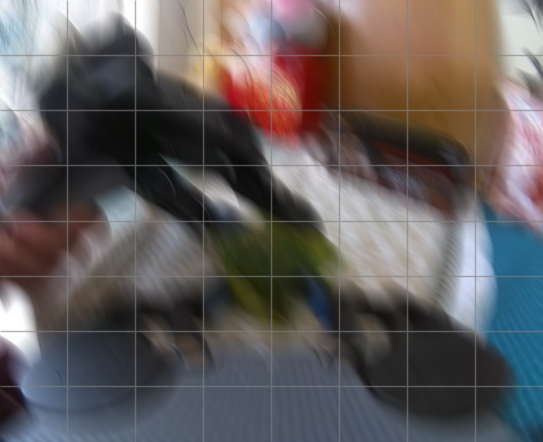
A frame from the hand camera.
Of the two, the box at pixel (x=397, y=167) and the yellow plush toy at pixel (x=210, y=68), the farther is the yellow plush toy.
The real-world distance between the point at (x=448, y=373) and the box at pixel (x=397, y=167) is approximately 278 mm.
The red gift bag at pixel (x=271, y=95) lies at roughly 473 mm from the camera.
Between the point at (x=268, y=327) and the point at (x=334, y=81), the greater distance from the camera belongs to the point at (x=334, y=81).
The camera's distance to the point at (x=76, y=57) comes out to 89 mm.
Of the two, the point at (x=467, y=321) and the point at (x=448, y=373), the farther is the point at (x=467, y=321).
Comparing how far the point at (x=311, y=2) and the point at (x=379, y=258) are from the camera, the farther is the point at (x=311, y=2).
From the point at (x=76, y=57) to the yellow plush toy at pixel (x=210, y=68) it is 507 mm.
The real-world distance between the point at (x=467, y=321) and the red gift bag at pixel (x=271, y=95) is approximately 491 mm.
